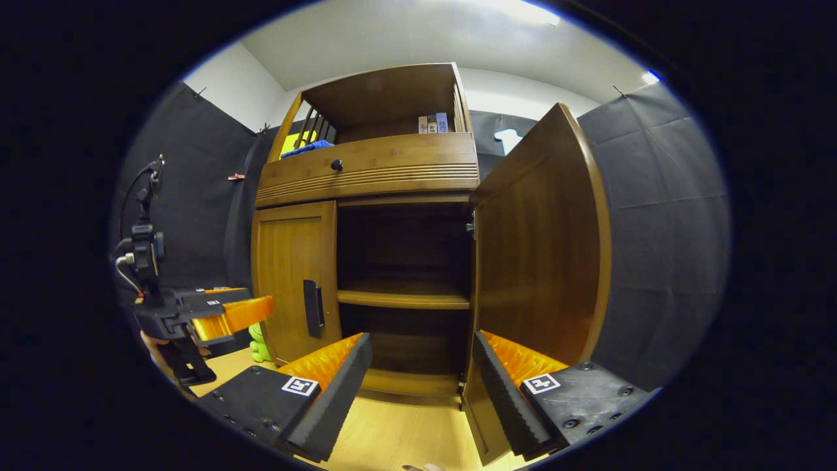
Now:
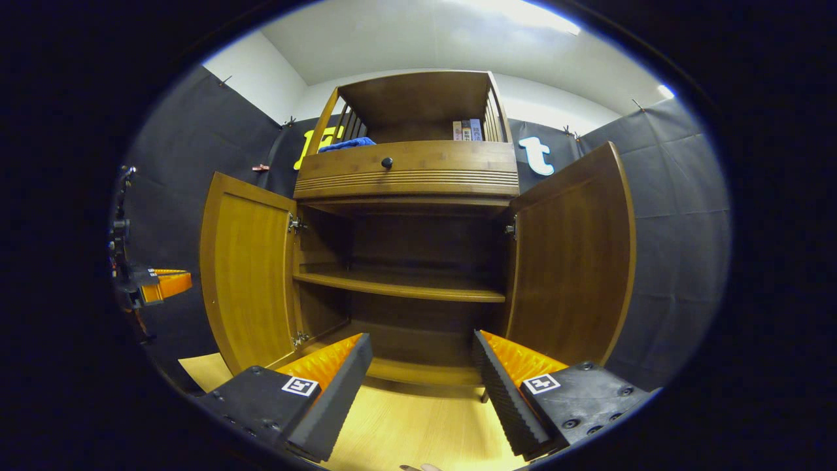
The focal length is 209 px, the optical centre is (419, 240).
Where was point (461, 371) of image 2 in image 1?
[438, 379]
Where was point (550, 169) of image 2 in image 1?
hidden
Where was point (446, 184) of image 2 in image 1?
[396, 181]
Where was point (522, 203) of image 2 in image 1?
[480, 196]
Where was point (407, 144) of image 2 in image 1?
[359, 143]
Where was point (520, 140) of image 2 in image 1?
[496, 133]
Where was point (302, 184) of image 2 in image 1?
[262, 192]
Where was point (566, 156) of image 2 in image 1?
hidden
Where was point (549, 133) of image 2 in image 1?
[526, 124]
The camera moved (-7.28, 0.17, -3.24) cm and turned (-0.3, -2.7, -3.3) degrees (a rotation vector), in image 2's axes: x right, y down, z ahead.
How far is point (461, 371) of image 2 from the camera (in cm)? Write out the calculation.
Match in image 1: (438, 379)
Lens distortion: too large to triangulate
Depth: about 47.5 cm
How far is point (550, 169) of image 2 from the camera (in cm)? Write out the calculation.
Match in image 1: hidden, so can't triangulate
Depth: about 88.1 cm
